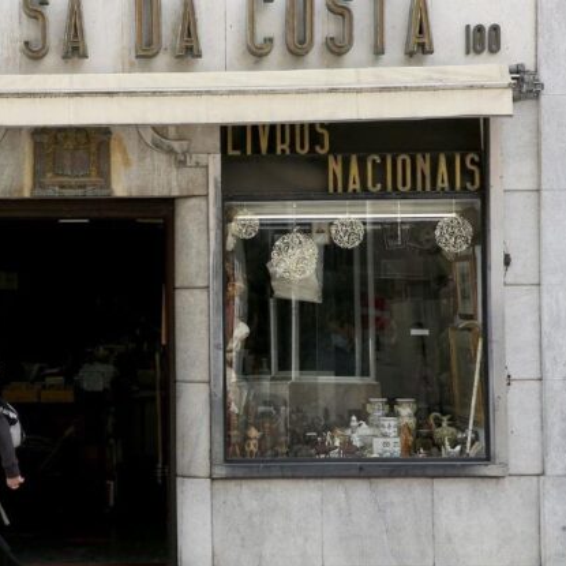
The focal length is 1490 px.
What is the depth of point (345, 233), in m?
10.328
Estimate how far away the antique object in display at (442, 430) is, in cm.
1028.5
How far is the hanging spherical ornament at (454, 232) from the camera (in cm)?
1023.4
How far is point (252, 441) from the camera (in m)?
10.258
